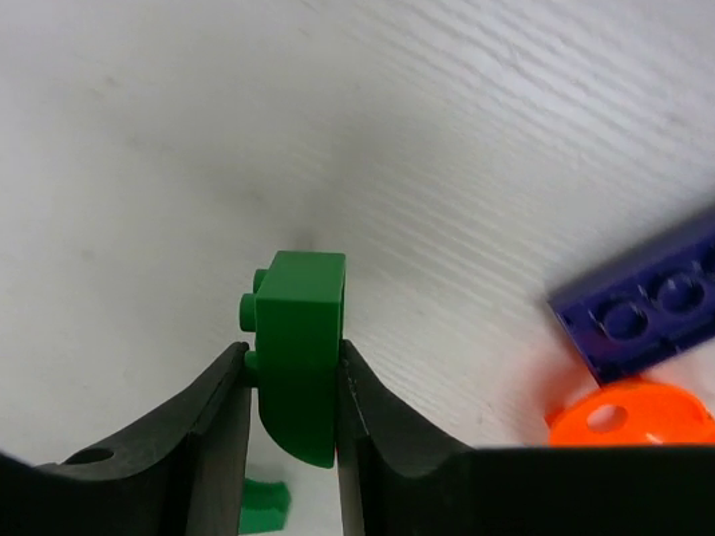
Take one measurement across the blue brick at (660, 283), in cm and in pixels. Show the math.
True size: about 3.2 cm
Opposite edges: (641, 247), (694, 346)
Size in pixels = sqrt((694 - 641)^2 + (346 - 247)^2) = 112 px
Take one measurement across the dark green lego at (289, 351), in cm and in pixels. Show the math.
True size: about 5.1 cm
Opposite edges: (285, 450), (294, 252)
Size in pixels = sqrt((294 - 285)^2 + (450 - 252)^2) = 198 px
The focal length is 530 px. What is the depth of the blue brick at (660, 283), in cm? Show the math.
Depth = focal length * true size / size in pixels = 530 * 3.2 / 112 = 15.1 cm
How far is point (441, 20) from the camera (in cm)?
14.5
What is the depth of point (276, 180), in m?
0.17
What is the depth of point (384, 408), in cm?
9.5
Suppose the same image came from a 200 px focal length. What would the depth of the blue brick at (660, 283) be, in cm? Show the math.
Depth = focal length * true size / size in pixels = 200 * 3.2 / 112 = 5.7 cm
